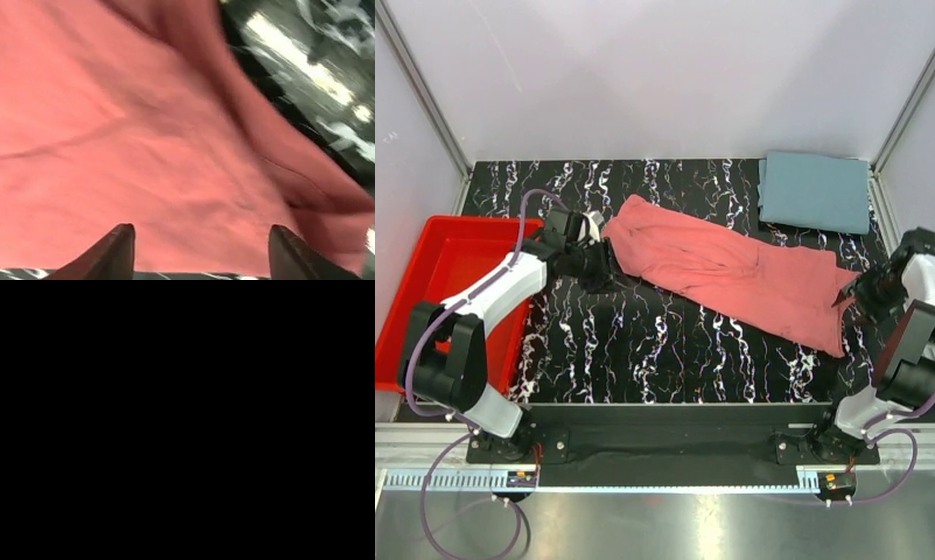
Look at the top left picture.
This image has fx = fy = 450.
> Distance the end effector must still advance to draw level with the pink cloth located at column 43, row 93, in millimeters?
74 mm or so.
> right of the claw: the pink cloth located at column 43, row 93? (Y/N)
N
